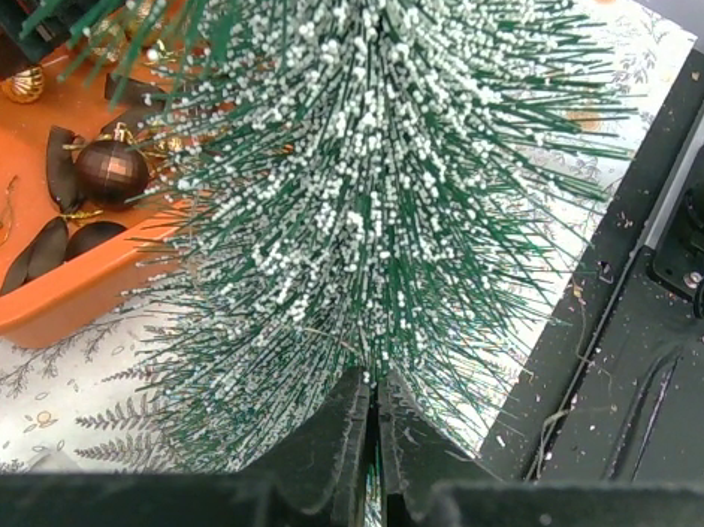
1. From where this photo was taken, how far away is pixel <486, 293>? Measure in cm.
around 14.9 cm
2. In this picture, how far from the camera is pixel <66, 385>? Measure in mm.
around 371 mm
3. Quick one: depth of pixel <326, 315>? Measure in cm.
around 14.7 cm
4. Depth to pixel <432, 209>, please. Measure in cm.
around 13.3 cm
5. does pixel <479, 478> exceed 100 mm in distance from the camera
no
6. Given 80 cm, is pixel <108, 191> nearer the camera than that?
yes
